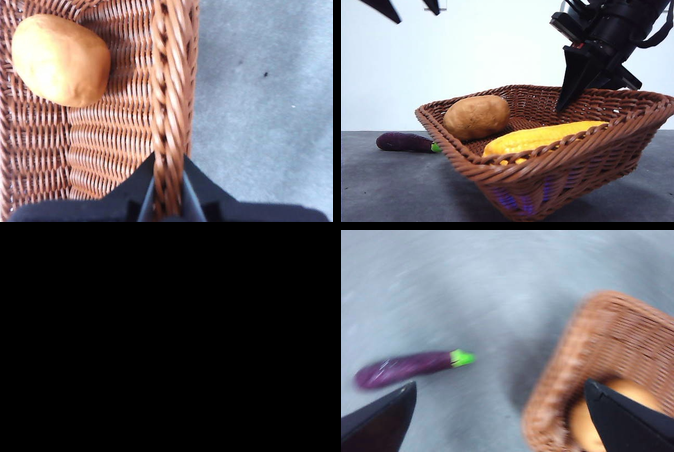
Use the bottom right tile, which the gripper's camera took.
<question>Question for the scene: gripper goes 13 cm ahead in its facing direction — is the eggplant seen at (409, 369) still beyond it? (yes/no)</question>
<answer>yes</answer>
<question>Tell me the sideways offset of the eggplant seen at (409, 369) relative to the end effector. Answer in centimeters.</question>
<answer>13.3 cm to the left, roughly.</answer>
